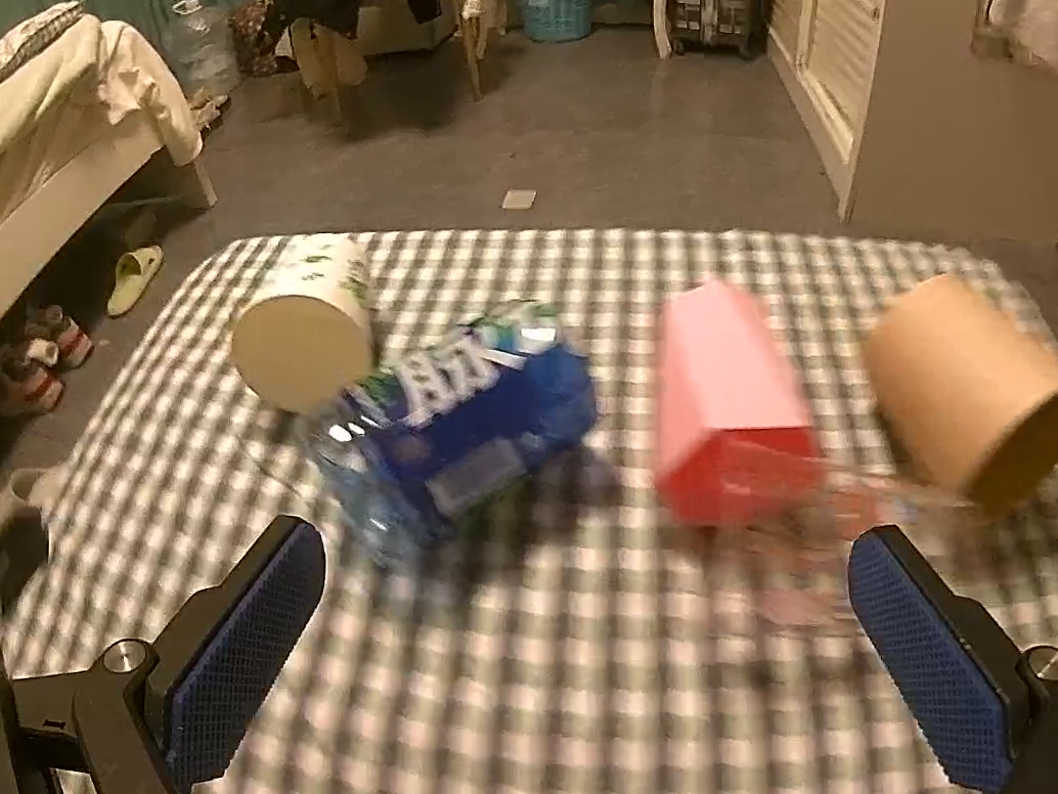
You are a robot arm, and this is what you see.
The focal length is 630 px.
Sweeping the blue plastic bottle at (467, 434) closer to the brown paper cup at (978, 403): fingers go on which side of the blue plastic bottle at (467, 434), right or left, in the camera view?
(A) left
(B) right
A
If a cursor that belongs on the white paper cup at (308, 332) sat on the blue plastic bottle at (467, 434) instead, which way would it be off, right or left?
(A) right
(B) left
A
